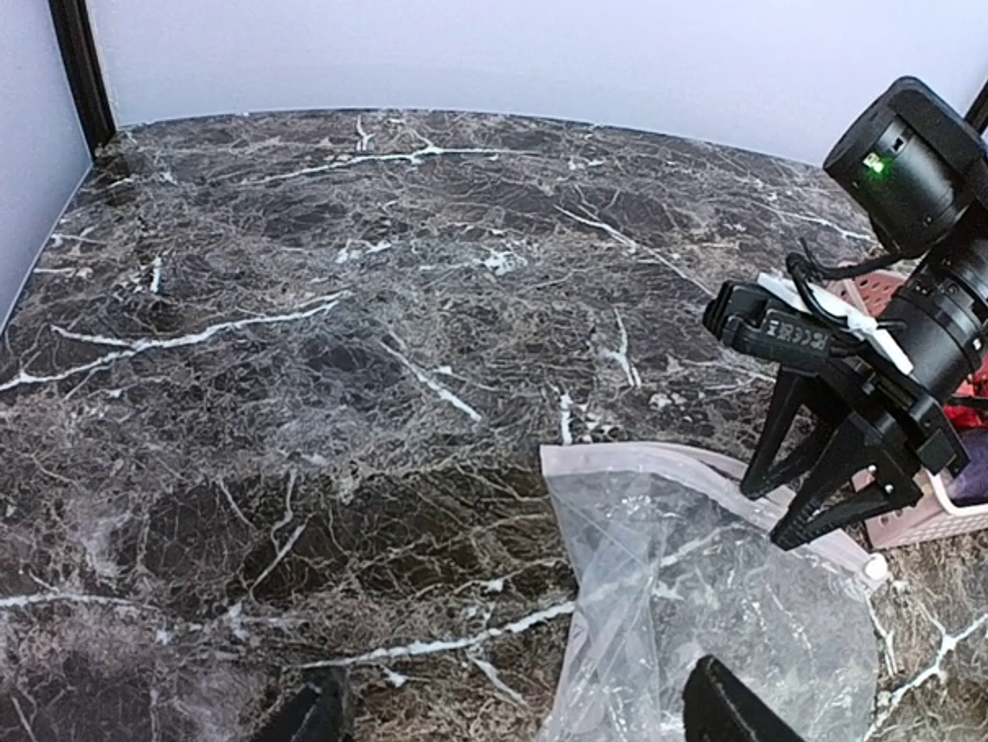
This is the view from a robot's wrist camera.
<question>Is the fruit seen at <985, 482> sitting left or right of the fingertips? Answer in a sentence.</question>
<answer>Relative to the gripper, the fruit seen at <985, 482> is on the right.</answer>
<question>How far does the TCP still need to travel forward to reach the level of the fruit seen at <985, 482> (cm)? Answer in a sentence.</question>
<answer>In the gripper's forward direction, the gap from the tips to the fruit seen at <985, 482> measures 19.0 cm.</answer>
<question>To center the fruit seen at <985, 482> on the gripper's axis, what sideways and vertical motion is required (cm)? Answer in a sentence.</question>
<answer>Aligning the claw with the fruit seen at <985, 482> in gripper coordinates takes 34.4 cm to the right and 9.5 cm down.</answer>
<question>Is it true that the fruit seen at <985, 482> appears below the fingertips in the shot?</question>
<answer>No.</answer>
